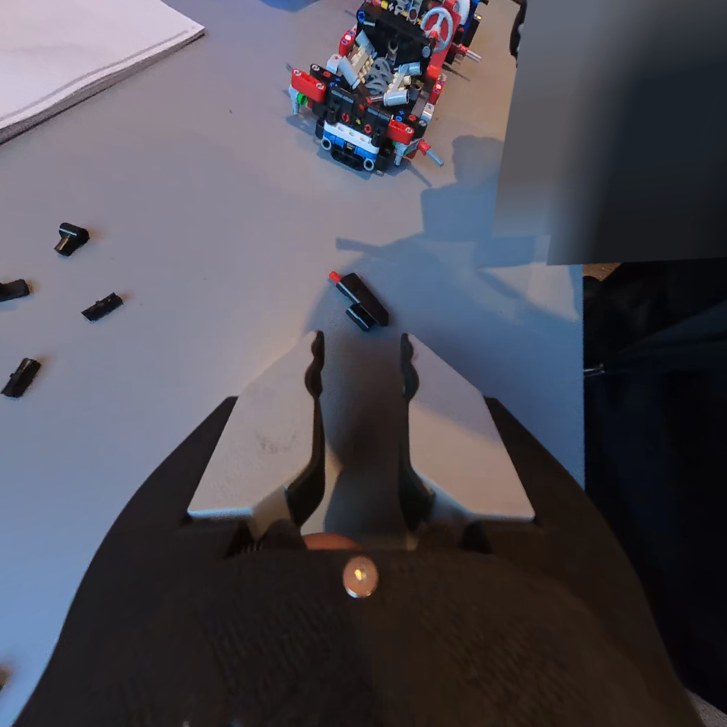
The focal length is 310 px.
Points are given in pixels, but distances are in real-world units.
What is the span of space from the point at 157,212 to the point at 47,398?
0.355ft

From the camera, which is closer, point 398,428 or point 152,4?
point 398,428

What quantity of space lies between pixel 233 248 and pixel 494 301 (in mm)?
173

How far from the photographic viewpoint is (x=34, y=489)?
0.116 metres

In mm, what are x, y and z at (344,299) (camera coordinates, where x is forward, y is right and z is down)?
(182, -11, -38)

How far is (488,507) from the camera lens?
0.064 meters

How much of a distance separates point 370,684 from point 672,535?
22.8 cm

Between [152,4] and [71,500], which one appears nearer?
[71,500]

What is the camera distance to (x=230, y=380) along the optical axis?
0.489ft

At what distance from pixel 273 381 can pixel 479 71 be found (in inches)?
16.11

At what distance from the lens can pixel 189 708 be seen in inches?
1.49

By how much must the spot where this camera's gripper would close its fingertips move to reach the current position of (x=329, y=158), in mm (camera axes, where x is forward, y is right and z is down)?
(67, -24, -132)

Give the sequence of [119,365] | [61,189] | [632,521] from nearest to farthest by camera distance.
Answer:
[119,365] < [61,189] < [632,521]

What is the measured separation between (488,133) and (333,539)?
1.159 feet

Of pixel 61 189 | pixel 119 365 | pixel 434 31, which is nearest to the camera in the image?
pixel 119 365

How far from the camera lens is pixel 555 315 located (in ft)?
0.740

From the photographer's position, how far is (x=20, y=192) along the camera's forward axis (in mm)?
152

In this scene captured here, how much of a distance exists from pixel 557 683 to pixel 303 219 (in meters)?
0.214

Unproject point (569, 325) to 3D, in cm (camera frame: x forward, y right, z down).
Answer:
(22.6, 15.2, -2.8)

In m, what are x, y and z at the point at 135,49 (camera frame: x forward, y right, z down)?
(0.201, -0.150, -0.207)

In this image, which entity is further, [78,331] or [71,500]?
[78,331]

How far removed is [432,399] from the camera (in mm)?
92

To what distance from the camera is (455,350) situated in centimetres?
19.1

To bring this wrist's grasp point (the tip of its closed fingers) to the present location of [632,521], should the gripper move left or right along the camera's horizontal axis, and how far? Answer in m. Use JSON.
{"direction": "right", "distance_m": 0.169}

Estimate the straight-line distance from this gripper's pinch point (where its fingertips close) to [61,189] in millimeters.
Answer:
174

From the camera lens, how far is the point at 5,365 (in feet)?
0.416

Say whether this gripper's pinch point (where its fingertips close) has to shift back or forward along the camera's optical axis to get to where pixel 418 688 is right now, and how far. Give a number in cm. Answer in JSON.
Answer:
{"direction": "back", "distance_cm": 11.3}
